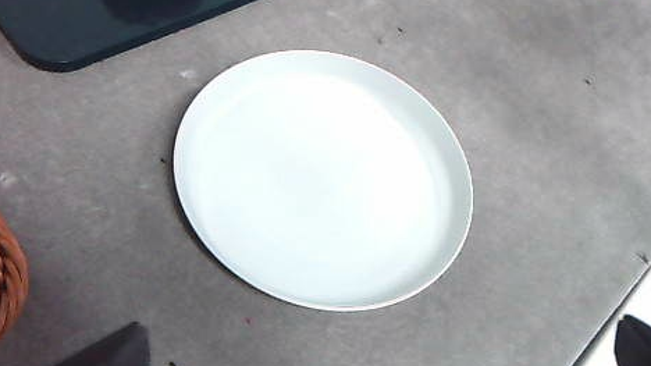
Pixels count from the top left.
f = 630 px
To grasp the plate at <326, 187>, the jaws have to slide left.
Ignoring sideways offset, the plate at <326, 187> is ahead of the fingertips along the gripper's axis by 269mm.
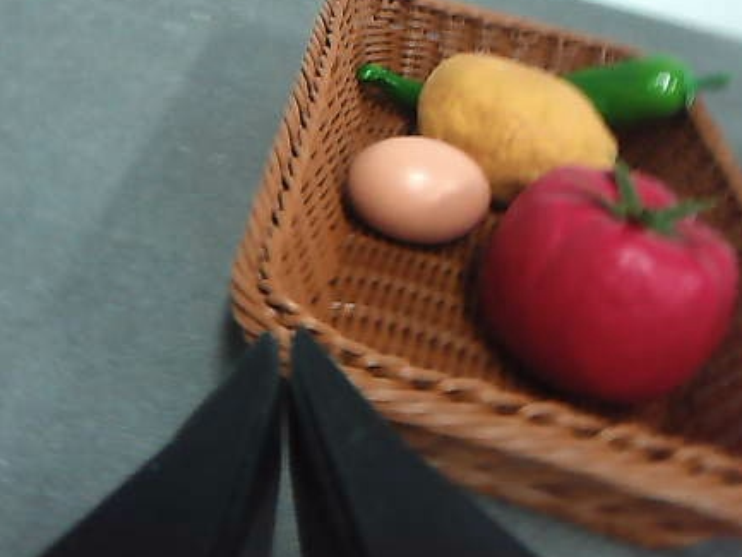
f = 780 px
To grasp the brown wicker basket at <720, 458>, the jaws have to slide right.
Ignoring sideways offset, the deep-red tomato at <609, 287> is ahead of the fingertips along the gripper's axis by 105mm.
